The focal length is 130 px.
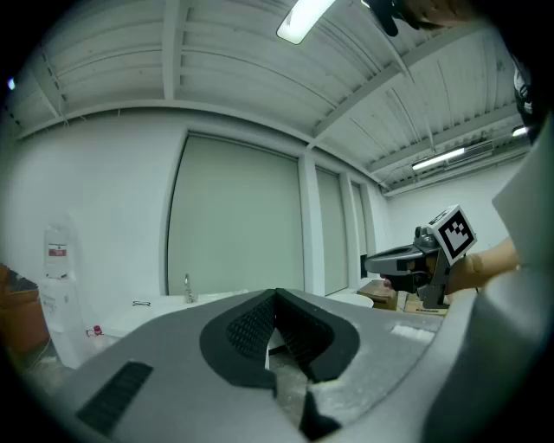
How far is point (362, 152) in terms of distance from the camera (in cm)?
212.3

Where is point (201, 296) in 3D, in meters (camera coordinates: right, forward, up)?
(-0.647, 0.932, -0.640)

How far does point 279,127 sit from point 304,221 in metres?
1.302

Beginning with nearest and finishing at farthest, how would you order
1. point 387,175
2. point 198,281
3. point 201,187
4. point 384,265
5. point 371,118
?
point 384,265 → point 198,281 → point 201,187 → point 371,118 → point 387,175

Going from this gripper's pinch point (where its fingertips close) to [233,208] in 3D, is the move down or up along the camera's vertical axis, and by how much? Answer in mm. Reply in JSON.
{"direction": "up", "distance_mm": 199}

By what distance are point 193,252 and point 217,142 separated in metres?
1.311

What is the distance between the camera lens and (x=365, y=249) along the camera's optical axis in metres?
2.437

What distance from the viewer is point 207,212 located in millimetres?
1231

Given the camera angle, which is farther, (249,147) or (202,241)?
(249,147)

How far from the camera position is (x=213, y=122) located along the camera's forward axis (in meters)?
1.220

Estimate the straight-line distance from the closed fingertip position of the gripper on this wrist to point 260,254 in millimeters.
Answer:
1366

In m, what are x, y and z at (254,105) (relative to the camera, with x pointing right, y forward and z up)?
(-0.284, 1.276, 1.415)

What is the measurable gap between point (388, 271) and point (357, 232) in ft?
7.466

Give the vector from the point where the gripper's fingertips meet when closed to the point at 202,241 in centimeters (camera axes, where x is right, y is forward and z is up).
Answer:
(-73.9, 105.1, -14.5)

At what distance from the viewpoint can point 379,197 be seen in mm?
2971

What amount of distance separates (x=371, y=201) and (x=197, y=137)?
3.474 meters

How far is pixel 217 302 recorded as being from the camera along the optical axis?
0.248 ft

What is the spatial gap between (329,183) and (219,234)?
6.568 feet

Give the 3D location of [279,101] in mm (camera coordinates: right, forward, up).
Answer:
(23, 1257, 1460)

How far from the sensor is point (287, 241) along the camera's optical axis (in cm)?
162.7

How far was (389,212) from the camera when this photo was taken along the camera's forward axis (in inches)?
127.12

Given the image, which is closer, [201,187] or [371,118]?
[201,187]

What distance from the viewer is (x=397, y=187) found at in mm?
3033

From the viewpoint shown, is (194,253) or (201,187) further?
(201,187)

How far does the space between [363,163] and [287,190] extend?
200.3cm

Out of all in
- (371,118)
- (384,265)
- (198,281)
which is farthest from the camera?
(371,118)

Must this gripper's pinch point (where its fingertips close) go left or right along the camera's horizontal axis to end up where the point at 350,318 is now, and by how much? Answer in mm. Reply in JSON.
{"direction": "right", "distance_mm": 29}
